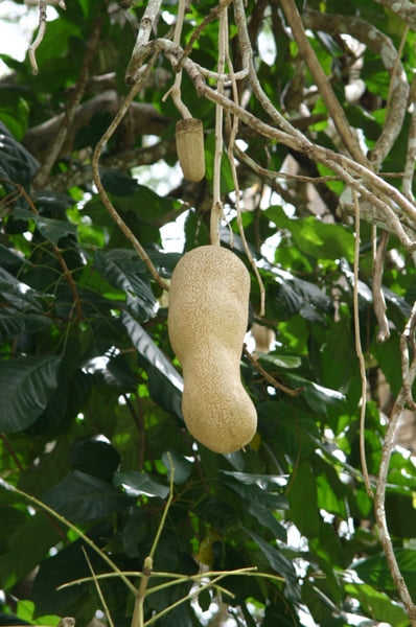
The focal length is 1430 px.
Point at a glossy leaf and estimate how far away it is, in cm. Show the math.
Position in the image: (85, 497)
Endpoints: (44, 495), (130, 501)
Apparent size = sqrt((130 - 44)**2 + (501 - 495)**2) = 86 px
Actual size ~ 14.6 cm
Distance from the camera = focal length * actual size / apparent size = 1430 * 14.6 / 86 = 242.8 cm
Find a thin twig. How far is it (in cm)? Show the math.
Position in the image: (360, 355)
Endpoints: (355, 192), (370, 495)
Apparent size = sqrt((370 - 355)**2 + (495 - 192)**2) = 303 px
Actual size ~ 39.3 cm
Distance from the camera = focal length * actual size / apparent size = 1430 * 39.3 / 303 = 185.5 cm
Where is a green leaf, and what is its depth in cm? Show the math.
Position in the image: (156, 368)
Endpoints: (125, 311), (181, 417)
Apparent size = sqrt((181 - 125)**2 + (417 - 311)**2) = 120 px
Actual size ~ 20.7 cm
Distance from the camera = focal length * actual size / apparent size = 1430 * 20.7 / 120 = 246.7 cm
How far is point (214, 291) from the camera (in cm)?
181.9
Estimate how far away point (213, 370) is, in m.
1.773
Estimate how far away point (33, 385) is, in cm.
250.5
